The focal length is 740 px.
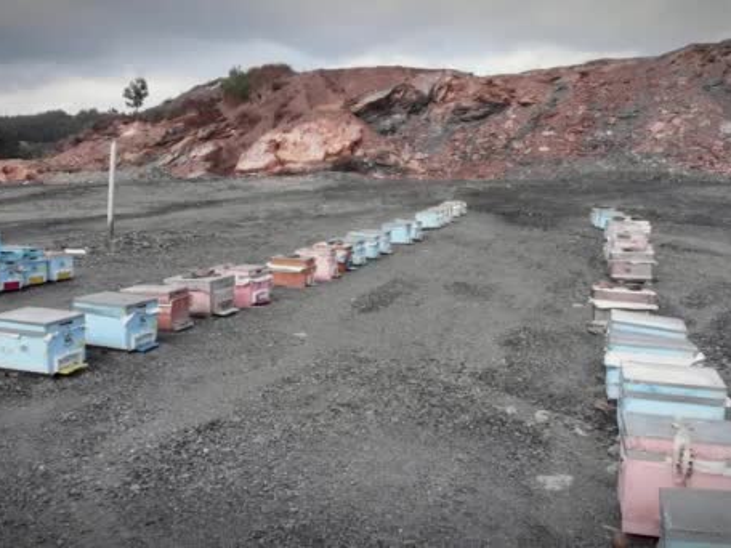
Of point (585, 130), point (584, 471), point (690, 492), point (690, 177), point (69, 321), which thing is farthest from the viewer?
point (585, 130)

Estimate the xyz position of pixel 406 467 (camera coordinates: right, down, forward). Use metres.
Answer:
(0.33, 1.58, 6.03)

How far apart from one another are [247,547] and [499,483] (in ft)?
6.87

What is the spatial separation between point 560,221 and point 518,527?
19088 millimetres

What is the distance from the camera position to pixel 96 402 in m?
7.10

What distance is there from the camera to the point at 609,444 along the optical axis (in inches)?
262

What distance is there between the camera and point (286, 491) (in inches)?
218

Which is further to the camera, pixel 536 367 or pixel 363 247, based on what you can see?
pixel 363 247

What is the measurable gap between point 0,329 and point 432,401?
14.7 feet

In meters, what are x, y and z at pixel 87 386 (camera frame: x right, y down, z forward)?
(-2.80, 1.14, 7.51)

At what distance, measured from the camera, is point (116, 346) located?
8.64 m

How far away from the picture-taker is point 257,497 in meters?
5.43

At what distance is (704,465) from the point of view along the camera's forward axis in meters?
4.73

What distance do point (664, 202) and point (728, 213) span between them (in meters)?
2.96

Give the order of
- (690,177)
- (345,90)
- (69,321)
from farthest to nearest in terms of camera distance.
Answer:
(345,90) → (690,177) → (69,321)

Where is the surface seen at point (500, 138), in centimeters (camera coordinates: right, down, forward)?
(728, -728, 3971)

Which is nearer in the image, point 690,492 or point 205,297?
point 690,492

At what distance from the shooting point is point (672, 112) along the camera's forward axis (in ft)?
120

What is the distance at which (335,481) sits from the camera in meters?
5.72

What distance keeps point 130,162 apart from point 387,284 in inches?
1218

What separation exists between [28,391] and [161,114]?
48.3 meters

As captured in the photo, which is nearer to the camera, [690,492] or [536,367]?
[690,492]

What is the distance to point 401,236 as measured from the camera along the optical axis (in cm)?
1838
